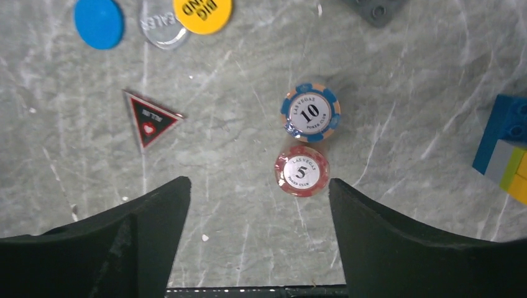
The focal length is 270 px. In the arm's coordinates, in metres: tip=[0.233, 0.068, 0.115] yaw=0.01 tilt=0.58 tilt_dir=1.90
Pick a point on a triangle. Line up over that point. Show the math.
Triangle: at (154, 119)
Going straight down, the gripper lands at: (287, 129)
Offset right in the image: about -0.137 m
Offset up in the image: about 0.004 m
Image right, in the arm's axes = (cos(yaw), sin(yaw)) = (cos(0.01), sin(0.01)) = (1.000, 0.010)
Image up, in the arm's axes = (-sin(yaw), cos(yaw)) = (-0.010, 1.000)
Move = offset right * image right + offset up * image up = -0.137 * (1.000, 0.010) + 0.004 * (-0.010, 1.000) = (-0.137, 0.003) m
New position = tip + move = (0.233, 0.068) + (-0.137, 0.003) = (0.096, 0.071) m
Length of the move = sqrt((-0.137)^2 + 0.003^2) = 0.137 m
Lined up before the move (within 0.02 m)? 0.137 >= 0.02, so no
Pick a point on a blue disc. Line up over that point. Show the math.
Blue disc: at (97, 13)
Going straight down, the gripper lands at: (287, 129)
Offset right in the image: about -0.180 m
Offset up in the image: about 0.105 m
Image right, in the arm's axes = (cos(yaw), sin(yaw)) = (cos(0.01), sin(0.01)) = (1.000, 0.010)
Image up, in the arm's axes = (-sin(yaw), cos(yaw)) = (-0.010, 1.000)
Move = offset right * image right + offset up * image up = -0.180 * (1.000, 0.010) + 0.105 * (-0.010, 1.000) = (-0.181, 0.103) m
New position = tip + move = (0.233, 0.068) + (-0.181, 0.103) = (0.052, 0.171) m
Length of the move = sqrt((-0.181)^2 + 0.103^2) = 0.208 m
Lined up before the move (within 0.02 m)? 0.208 >= 0.02, so no
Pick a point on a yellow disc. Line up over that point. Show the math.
Yellow disc: at (204, 15)
Going straight down, the gripper lands at: (287, 129)
Offset right in the image: about -0.072 m
Offset up in the image: about 0.100 m
Image right, in the arm's axes = (cos(yaw), sin(yaw)) = (cos(0.01), sin(0.01)) = (1.000, 0.010)
Image up, in the arm's axes = (-sin(yaw), cos(yaw)) = (-0.010, 1.000)
Move = offset right * image right + offset up * image up = -0.072 * (1.000, 0.010) + 0.100 * (-0.010, 1.000) = (-0.073, 0.099) m
New position = tip + move = (0.233, 0.068) + (-0.073, 0.099) = (0.160, 0.167) m
Length of the move = sqrt((-0.073)^2 + 0.099^2) = 0.123 m
Lined up before the move (within 0.02 m)? 0.123 >= 0.02, so no
